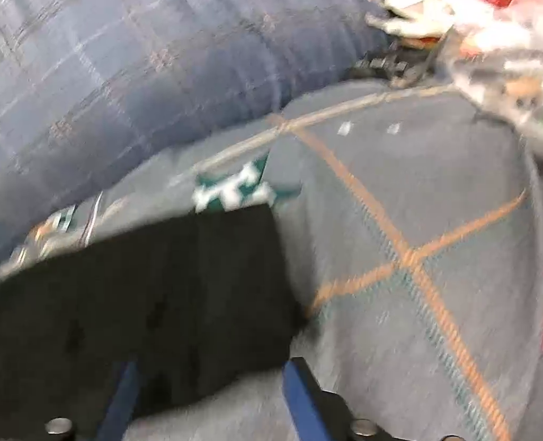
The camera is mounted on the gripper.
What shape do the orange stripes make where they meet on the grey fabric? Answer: A cross
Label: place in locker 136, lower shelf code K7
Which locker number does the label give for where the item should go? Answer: The label says the item should go in locker 136.
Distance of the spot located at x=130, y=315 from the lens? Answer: 203 mm
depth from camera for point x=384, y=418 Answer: 141 mm
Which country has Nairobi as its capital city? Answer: Nairobi is the capital city of Kenya.
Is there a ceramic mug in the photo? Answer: No, there isn't.
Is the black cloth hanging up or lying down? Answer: Lying down
